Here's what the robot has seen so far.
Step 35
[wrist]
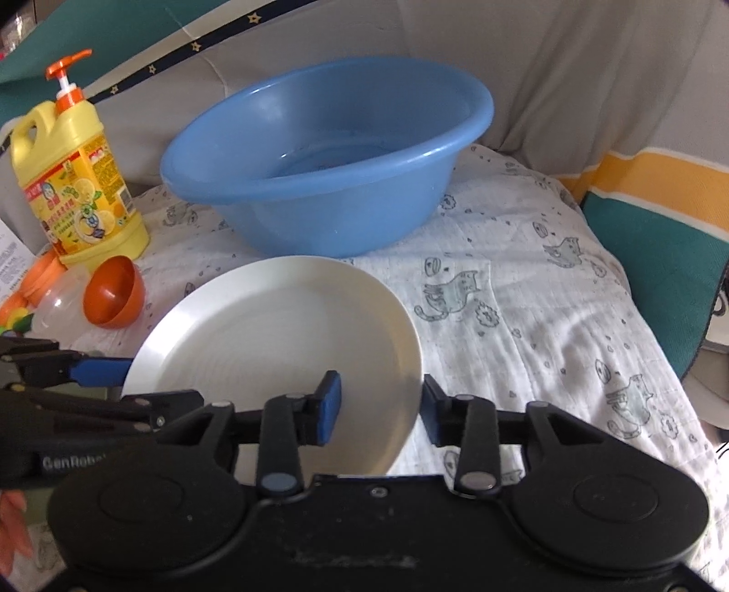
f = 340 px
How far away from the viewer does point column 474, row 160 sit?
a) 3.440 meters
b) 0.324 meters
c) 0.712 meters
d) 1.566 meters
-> b) 0.324 meters
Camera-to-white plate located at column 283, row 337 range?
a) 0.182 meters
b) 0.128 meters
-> a) 0.182 meters
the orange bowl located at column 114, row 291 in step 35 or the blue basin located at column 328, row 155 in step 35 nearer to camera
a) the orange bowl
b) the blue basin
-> a) the orange bowl
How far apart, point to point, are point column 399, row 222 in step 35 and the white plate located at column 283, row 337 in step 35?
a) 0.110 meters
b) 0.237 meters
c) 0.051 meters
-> a) 0.110 meters
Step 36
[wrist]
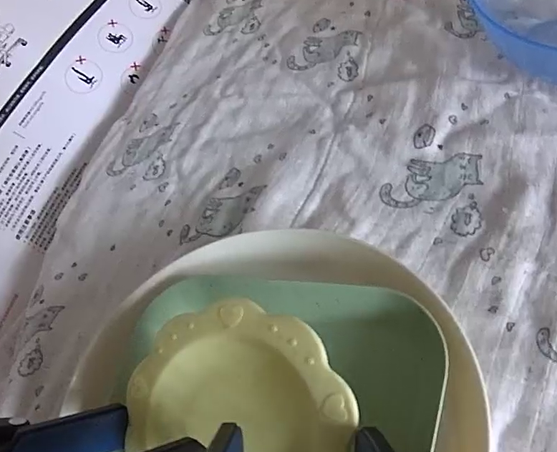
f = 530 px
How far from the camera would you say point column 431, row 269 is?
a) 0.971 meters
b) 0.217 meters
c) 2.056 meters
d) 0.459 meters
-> b) 0.217 meters
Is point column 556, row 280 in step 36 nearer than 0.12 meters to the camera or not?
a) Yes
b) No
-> b) No
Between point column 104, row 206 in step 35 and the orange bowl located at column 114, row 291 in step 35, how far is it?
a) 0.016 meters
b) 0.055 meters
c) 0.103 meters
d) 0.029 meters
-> c) 0.103 meters
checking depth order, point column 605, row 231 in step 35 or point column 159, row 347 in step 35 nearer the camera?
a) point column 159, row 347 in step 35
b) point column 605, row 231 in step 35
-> a) point column 159, row 347 in step 35
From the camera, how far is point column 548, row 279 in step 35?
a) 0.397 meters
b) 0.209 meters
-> b) 0.209 meters
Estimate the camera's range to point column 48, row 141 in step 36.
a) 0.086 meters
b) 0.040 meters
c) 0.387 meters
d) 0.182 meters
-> c) 0.387 meters
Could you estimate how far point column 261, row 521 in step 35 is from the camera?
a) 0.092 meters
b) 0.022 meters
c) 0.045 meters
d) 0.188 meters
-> c) 0.045 meters
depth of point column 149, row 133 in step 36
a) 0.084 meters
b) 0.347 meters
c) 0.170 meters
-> b) 0.347 meters
